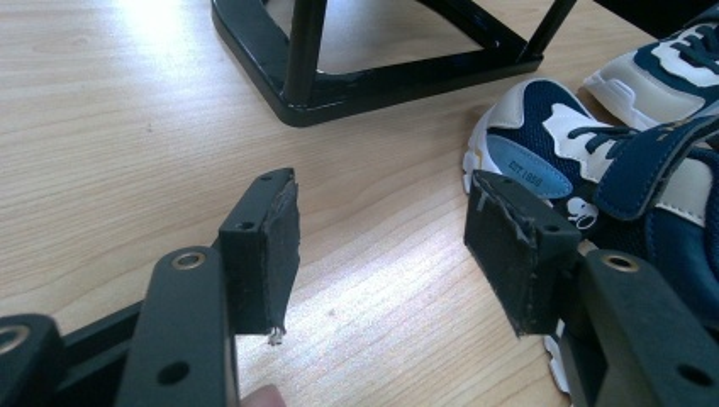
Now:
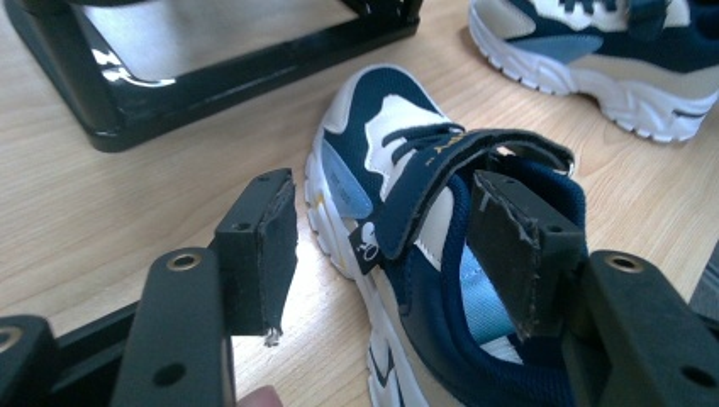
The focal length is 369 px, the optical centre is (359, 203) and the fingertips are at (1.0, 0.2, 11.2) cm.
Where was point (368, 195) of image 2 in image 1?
[567, 177]
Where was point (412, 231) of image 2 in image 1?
[654, 194]
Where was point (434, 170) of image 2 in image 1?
[676, 142]
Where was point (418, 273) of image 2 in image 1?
[665, 233]
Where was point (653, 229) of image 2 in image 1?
out of view
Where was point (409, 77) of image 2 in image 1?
[568, 92]
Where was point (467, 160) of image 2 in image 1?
[711, 134]
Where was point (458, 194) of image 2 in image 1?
[710, 161]
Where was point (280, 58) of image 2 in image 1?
[432, 70]
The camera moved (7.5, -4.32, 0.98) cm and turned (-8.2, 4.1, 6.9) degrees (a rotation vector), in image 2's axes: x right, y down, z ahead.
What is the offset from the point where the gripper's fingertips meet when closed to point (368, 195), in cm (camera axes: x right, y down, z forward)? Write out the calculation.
Match in image 1: (567, 177)
Lens distortion: small
Corrected for the turn = (567, 177) rotated by (8.2, -4.1, -6.9) degrees = (531, 102)
Parallax in x = 531 - 368 = 163 px
Pixels from centre = 531 - 359 = 172 px
Depth = (focal length * move right - pixels from centre * move ahead) / parallax = (369 * 7.5 - 172 * 0.98) / 163 = (2767.5 - 168.56) / 163 = 2598.94 / 163 = 15.9 cm
Right of the camera = (x - centre x) * depth / focal length = (368 - 359) * 15.9 / 369 = 0.4 cm
Down from the camera = (y - centre y) * depth / focal length = (195 - 203) * 15.9 / 369 = -0.3 cm
From the fingertips = (right, down, depth) - fingertips = (0.4, -0.3, 15.9) - (1.0, 0.2, 11.2) = (-0.6, -0.5, 4.7) cm
Would closing now pinch that exact spot? no
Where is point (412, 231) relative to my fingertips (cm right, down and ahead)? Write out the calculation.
Match in image 1: (654, 194)
Lens distortion: small
Corrected for the turn = (654, 194) rotated by (8.2, -4.1, -6.9) degrees = (612, 110)
Parallax in x = 612 - 412 = 200 px
Pixels from centre = 612 - 359 = 253 px
Depth = (focal length * move right - pixels from centre * move ahead) / parallax = (369 * 7.5 - 253 * 0.98) / 200 = (2767.5 - 247.94) / 200 = 2519.56 / 200 = 12.6 cm
Right of the camera = (x - centre x) * depth / focal length = (412 - 359) * 12.6 / 369 = 1.8 cm
Down from the camera = (y - centre y) * depth / focal length = (231 - 203) * 12.6 / 369 = 1.0 cm
From the fingertips = (right, down, depth) - fingertips = (1.8, 1.0, 12.6) - (1.0, 0.2, 11.2) = (0.8, 0.8, 1.4) cm
Would closing now pinch that exact spot? maybe
